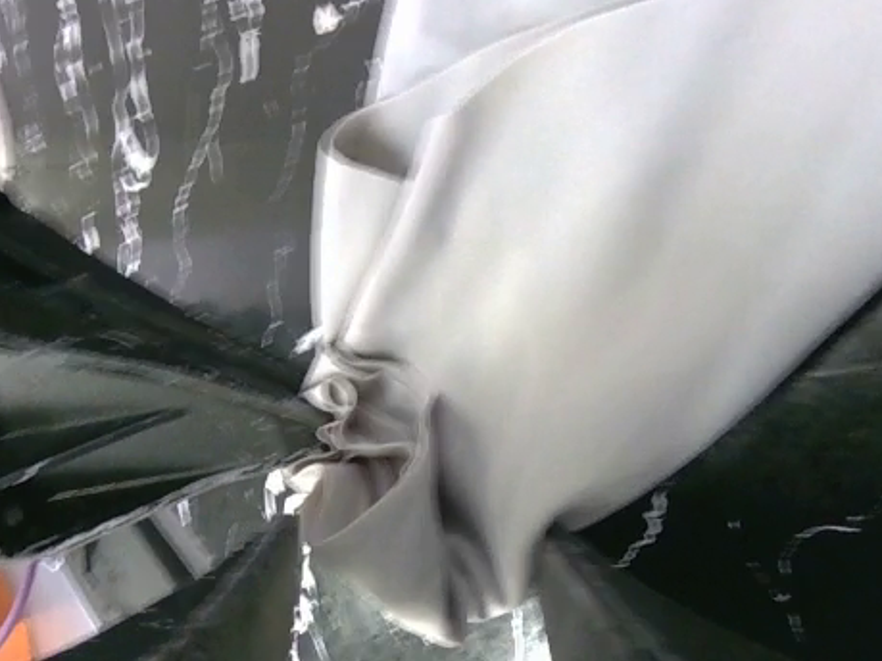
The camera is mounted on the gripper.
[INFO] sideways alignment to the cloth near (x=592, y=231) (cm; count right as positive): 2.8
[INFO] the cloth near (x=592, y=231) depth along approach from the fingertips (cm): 1.9
